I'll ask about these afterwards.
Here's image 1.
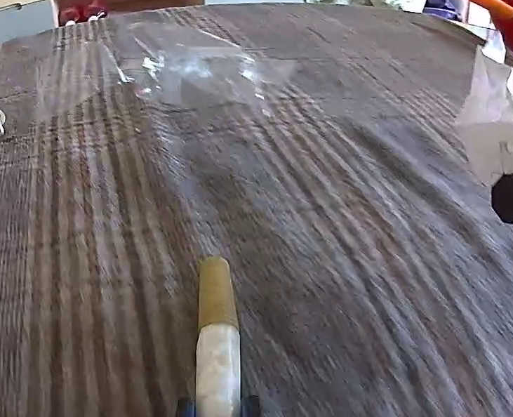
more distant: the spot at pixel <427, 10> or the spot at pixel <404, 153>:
the spot at pixel <427, 10>
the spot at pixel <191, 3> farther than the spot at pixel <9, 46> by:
1042 mm
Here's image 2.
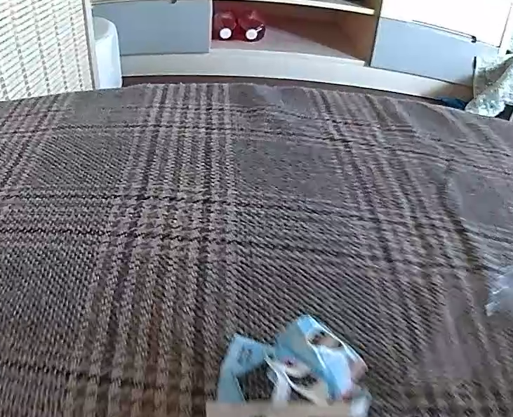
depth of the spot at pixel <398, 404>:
139 mm
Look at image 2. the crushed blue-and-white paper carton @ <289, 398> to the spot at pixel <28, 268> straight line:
130 mm
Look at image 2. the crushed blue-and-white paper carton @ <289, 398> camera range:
116 mm
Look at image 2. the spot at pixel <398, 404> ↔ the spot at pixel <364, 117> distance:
220 mm
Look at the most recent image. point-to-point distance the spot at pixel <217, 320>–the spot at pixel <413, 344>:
80 mm
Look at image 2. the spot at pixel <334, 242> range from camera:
202 mm
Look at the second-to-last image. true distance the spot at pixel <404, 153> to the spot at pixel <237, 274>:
137 mm
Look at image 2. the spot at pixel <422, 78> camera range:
1336 mm
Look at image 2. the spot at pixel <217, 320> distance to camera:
161 mm
